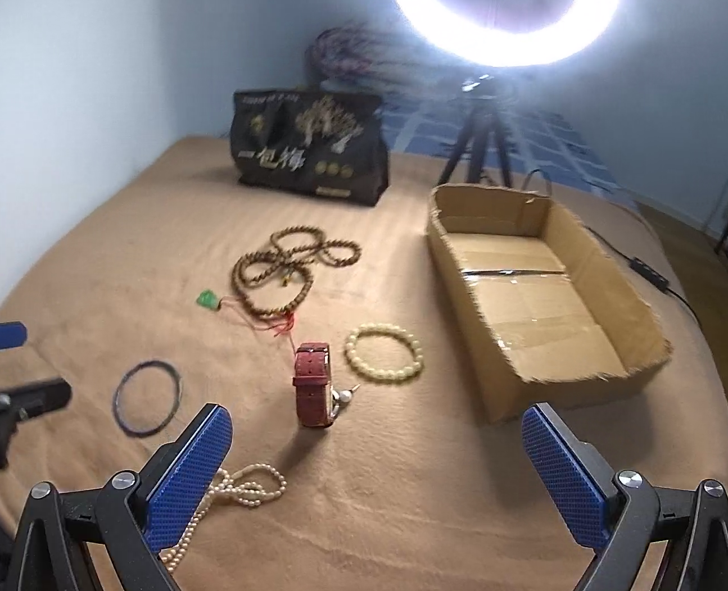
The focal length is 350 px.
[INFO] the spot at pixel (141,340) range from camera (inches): 11
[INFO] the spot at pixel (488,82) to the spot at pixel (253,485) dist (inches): 18
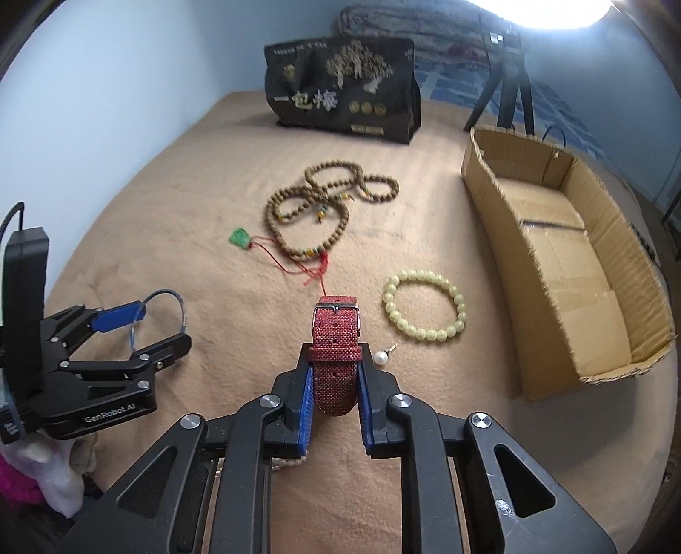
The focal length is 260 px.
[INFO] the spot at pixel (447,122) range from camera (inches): 14
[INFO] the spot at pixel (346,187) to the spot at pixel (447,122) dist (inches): 10
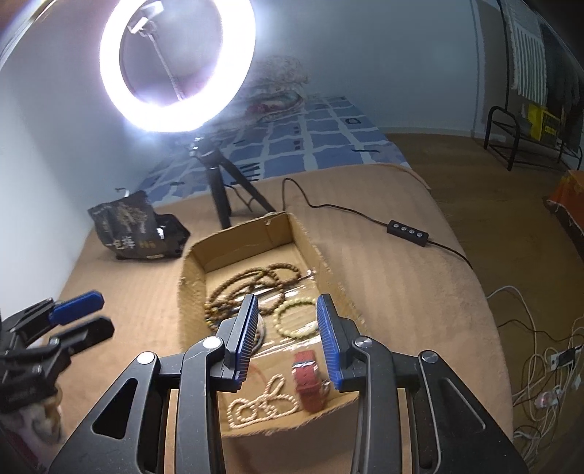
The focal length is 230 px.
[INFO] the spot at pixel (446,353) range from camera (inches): 7
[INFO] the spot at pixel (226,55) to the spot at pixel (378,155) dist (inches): 19
